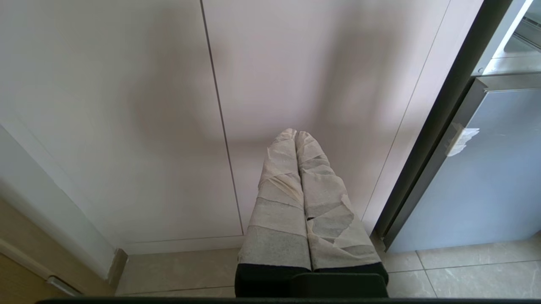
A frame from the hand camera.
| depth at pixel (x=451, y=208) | 0.898 m. |
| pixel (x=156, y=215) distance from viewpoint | 0.930 m. |
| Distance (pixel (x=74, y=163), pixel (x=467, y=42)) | 0.980 m. |
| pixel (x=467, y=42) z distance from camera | 0.601 m. |
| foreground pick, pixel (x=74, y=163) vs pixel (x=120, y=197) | Pixel (x=74, y=163). |
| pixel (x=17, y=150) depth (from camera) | 0.664 m. |
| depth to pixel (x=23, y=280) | 0.686 m. |
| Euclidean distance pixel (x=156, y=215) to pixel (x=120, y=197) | 0.135 m. |
